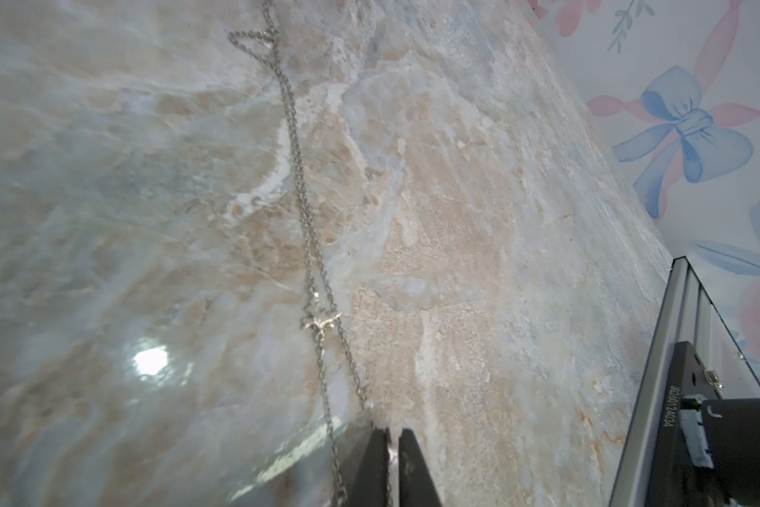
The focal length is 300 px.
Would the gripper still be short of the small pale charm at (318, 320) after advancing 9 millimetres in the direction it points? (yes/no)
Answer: yes
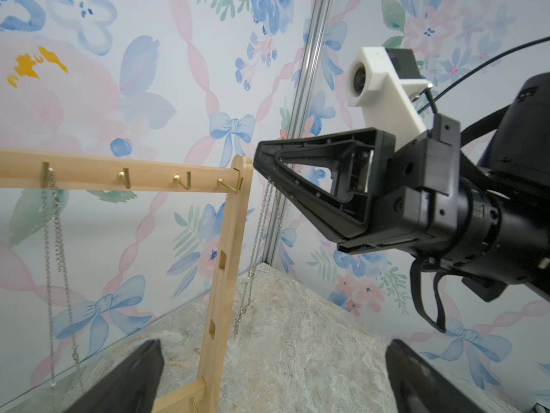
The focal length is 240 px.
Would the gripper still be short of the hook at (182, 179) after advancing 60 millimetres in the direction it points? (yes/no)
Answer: yes
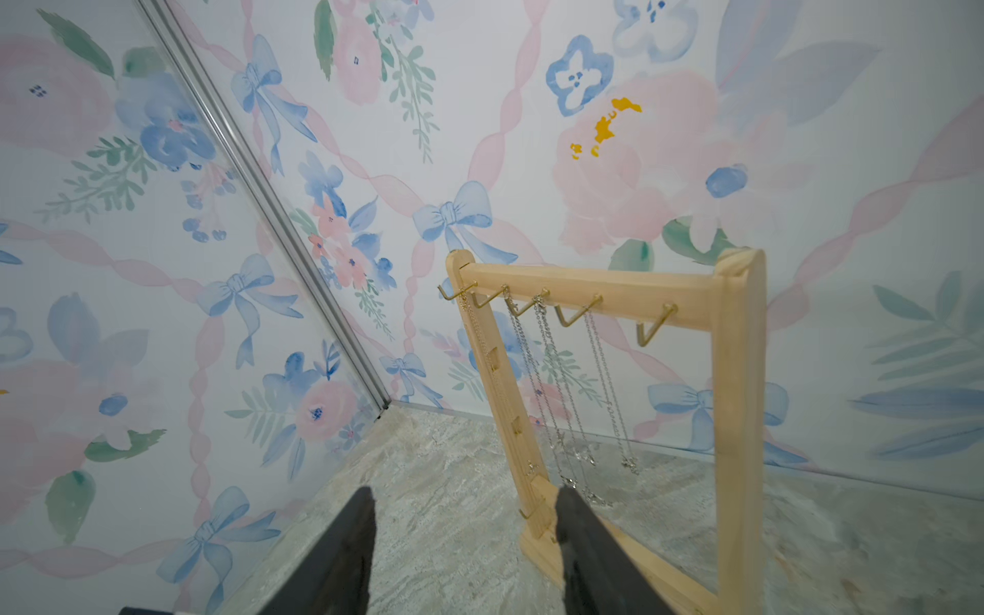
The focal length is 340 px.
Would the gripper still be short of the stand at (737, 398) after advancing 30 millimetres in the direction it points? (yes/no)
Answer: yes
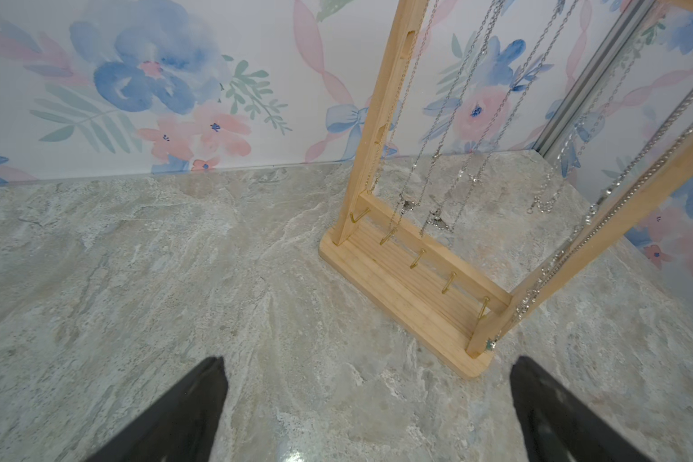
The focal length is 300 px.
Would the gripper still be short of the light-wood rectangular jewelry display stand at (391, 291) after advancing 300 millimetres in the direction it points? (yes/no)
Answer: no
